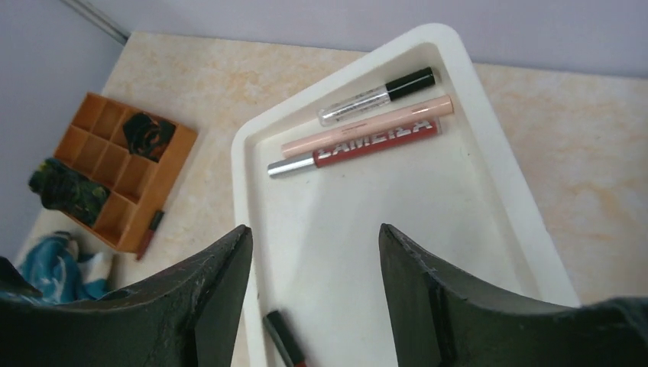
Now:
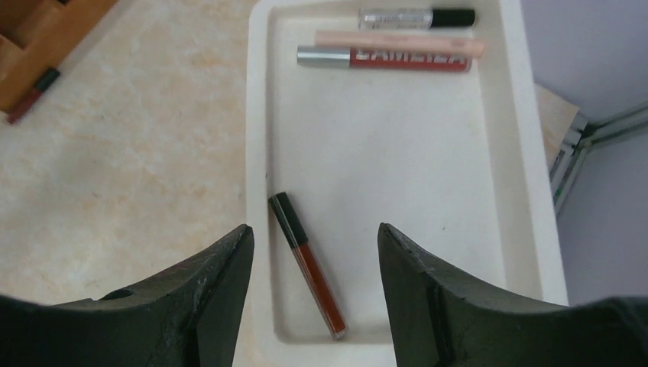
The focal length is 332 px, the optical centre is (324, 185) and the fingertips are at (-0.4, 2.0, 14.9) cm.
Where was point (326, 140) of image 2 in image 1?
[310, 246]
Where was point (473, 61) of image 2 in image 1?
[446, 119]
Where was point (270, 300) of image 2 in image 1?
out of view
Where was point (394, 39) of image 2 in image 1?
[353, 128]
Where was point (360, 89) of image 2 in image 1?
[335, 185]
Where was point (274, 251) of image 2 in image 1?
[272, 364]
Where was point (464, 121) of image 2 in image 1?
[453, 186]
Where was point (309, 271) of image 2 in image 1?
out of view
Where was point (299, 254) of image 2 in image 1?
out of view
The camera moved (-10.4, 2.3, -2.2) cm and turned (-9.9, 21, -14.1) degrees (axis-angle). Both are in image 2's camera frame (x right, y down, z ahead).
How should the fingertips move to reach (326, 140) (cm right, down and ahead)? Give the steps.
Same point in image 1: (310, 246)
Lens distortion: small
Corrected for the turn = (310, 246) rotated by (9.9, -21, 14.1) degrees = (174, 169)
Shift in x = 174 − 326 = -152 px
Pixels from centre = 174 − 324 = -150 px
Depth = (focal length × move right − pixels from centre × move ahead) / shift = (332 × (-10.4) − (-150) × (-2.2)) / (-152) = (-3452.8 − 330) / (-152) = -3782.8 / (-152) = 24.9 cm
Right of the camera = (x − centre x) × depth / focal length = (326 − 324) × 24.9 / 332 = 0.1 cm
Down from the camera = (y − centre y) × depth / focal length = (140 − 185) × 24.9 / 332 = -3.4 cm
From the fingertips = (right, down, depth) − fingertips = (0.1, -3.4, 24.9) − (-0.4, 2.0, 14.9) = (0.5, -5.4, 10.0) cm
Would the fingertips close on that exact spot? no
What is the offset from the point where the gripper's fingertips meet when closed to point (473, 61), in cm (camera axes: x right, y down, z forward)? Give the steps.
Same point in image 1: (446, 119)
Lens distortion: small
Corrected for the turn = (446, 119) rotated by (9.9, -21, 14.1) degrees = (341, 81)
Shift in x = 341 − 473 = -132 px
Pixels from centre = 341 − 324 = 17 px
Depth = (focal length × move right − pixels from centre × move ahead) / shift = (332 × (-10.4) − 17 × (-2.2)) / (-132) = (-3452.8 − (-37.4)) / (-132) = -3415.4 / (-132) = 25.9 cm
Right of the camera ≈ 11.7 cm
Down from the camera ≈ -9.8 cm
From the fingertips = (right, down, depth) − fingertips = (11.7, -9.8, 25.9) − (-0.4, 2.0, 14.9) = (12.1, -11.8, 11.0) cm
Would the fingertips close on that exact spot? no
